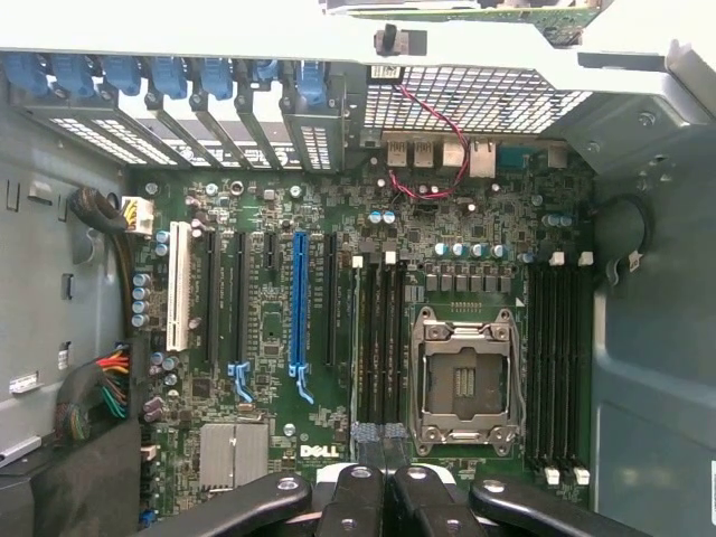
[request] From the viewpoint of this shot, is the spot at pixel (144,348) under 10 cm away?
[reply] No.
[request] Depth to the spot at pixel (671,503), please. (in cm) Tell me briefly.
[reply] Somewhere near 23.7 cm.
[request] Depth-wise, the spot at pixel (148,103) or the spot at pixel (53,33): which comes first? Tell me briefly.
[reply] The spot at pixel (53,33).
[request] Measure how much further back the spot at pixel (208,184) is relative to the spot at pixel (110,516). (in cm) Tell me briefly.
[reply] Looks like 6.4 cm.
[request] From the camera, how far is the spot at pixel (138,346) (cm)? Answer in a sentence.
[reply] I'd say 28.8 cm.
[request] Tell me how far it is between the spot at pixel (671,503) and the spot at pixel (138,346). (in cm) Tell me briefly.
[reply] Straight line: 32.8 cm.
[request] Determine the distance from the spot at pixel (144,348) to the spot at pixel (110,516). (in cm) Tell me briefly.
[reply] Straight line: 10.0 cm.
